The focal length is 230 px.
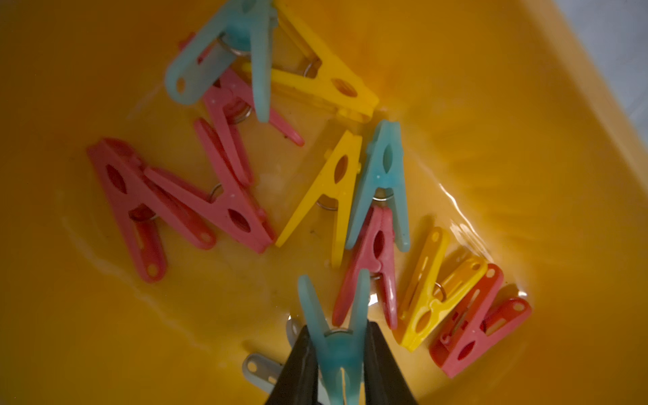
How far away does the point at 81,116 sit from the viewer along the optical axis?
0.089 metres

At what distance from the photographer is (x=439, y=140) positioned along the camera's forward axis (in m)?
0.101

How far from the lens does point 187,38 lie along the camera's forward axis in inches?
3.56

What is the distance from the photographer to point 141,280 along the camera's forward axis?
104 mm

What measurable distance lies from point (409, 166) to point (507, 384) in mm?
122

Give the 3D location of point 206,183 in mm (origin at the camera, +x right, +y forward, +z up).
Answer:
(-56, 101, 8)

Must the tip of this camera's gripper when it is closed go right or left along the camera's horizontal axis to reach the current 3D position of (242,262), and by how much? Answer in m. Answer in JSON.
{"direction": "left", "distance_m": 0.043}

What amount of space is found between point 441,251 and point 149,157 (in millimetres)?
140

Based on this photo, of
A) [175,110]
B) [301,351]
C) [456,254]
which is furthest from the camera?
[456,254]

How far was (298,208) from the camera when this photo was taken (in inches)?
4.05

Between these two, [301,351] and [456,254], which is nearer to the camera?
[301,351]

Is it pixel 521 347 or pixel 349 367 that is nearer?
pixel 349 367

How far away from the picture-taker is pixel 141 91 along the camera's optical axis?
0.306ft

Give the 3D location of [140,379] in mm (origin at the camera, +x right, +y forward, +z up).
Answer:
(-89, 105, -76)

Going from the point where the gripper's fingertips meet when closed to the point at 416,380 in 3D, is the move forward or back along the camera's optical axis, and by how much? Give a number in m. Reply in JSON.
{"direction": "forward", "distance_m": 0.032}

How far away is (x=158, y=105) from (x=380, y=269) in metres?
0.118

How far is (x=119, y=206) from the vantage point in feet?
0.317

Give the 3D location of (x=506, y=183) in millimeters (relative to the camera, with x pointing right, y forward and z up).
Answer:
(69, 91, 8)

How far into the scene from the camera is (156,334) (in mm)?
108

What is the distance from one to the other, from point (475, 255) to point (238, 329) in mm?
126

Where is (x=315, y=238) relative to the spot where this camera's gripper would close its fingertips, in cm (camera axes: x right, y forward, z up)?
(-0.9, 1.5, 3.4)

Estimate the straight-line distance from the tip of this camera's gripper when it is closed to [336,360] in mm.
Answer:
18

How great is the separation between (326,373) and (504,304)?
10.8cm

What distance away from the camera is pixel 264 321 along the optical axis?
11.3cm

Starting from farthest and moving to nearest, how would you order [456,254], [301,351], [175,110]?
[456,254] → [175,110] → [301,351]

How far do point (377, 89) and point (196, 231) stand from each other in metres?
0.099
